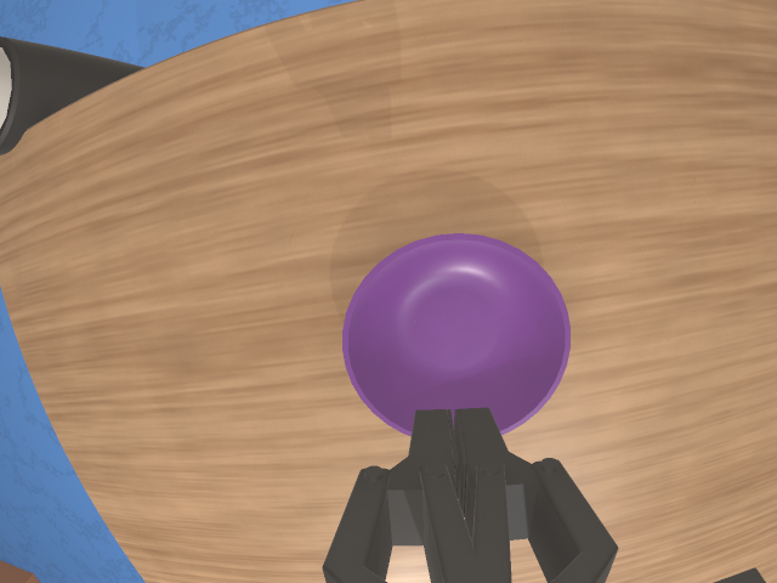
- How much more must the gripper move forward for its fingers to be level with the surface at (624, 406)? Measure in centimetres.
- 10.6 cm
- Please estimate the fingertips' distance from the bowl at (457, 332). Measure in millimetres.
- 109 mm
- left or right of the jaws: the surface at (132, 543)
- left
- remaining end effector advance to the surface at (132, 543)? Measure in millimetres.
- 122 mm
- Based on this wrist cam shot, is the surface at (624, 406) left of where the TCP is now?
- no
